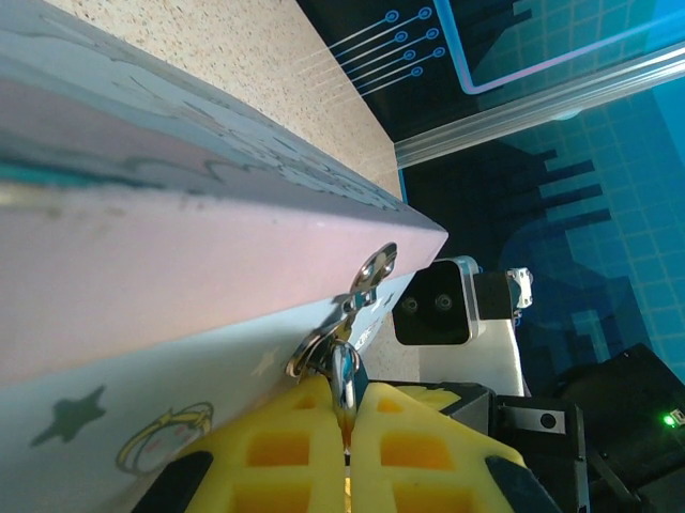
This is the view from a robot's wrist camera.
Tell me how far into the scene the spot at (348,320) sits, measured from the camera. A rough figure will do.
About 101 mm from the camera.
depth from camera for the spot at (330,404)
A rough figure will do.
The spot at (330,404) sits about 79 mm away.
The spot at (591,368) is how far from the spot at (450,329)? A rough figure will do.
It comes to 101 mm.
Of the spot at (323,63) and the spot at (562,406), which one is farther from the camera?
The spot at (323,63) sits farther back.
which of the spot at (310,31) and the spot at (450,329) does the camera see from farther away
the spot at (310,31)
